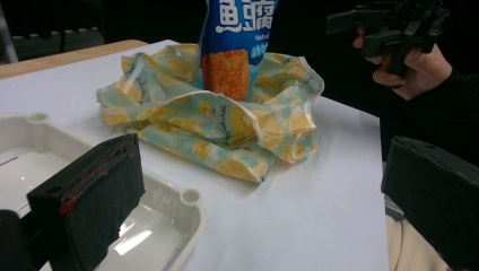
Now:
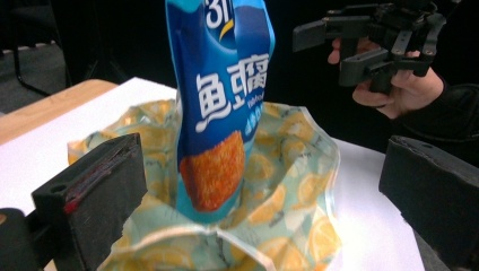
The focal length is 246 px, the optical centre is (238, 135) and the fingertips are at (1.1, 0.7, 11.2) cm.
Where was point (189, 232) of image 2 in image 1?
[203, 92]
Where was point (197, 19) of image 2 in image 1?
out of view
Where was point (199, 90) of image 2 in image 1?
[220, 3]
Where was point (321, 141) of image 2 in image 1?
[312, 79]
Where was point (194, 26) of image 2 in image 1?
out of view
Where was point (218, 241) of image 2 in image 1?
[222, 108]
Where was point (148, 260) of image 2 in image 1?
[171, 123]
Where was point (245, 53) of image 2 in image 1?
out of view
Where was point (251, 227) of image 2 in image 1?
[246, 102]
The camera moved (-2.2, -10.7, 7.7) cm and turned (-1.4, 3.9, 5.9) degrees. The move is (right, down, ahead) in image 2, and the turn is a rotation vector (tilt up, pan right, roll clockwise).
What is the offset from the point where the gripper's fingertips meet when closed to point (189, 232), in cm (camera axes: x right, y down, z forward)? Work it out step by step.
In image 1: (203, 92)
Lens distortion: small
With the camera's turn undone = (203, 92) rotated by (1.4, -3.9, -5.9) degrees = (181, 90)
Shift in y = 90 − 232 = -142 px
Pixels from centre = 90 − 135 = -45 px
Depth = (focal length × move down − pixels from centre × move ahead) ÷ shift = (246 × (-10.7) − (-45) × 7.7) ÷ (-142) = (-2632.2 − (-346.5)) ÷ (-142) = -2285.7 ÷ (-142) = 16.1 cm
Right of the camera = (x − centre x) × depth ÷ focal length = (189 − 238) × 16.1 ÷ 246 = -3.2 cm
Down from the camera = (y − centre y) × depth ÷ focal length = (232 − 135) × 16.1 ÷ 246 = 6.3 cm
From the fingertips = (right, down, depth) − fingertips = (-3.2, 6.3, 16.1) − (1.1, 0.7, 11.2) = (-4.3, 5.6, 4.9) cm
Between the fingers? no
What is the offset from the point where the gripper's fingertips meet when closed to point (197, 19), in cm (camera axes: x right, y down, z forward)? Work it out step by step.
In image 1: out of view, so can't triangulate
Estimated depth ≈ 14.7 cm
Right of the camera = (x − centre x) × depth ÷ focal length = (197 − 238) × 14.7 ÷ 246 = -2.4 cm
Down from the camera = (y − centre y) × depth ÷ focal length = (19 − 135) × 14.7 ÷ 246 = -6.9 cm
From the fingertips = (right, down, depth) − fingertips = (-2.4, -6.9, 14.7) − (1.1, 0.7, 11.2) = (-3.5, -7.6, 3.5) cm
Between the fingers? no
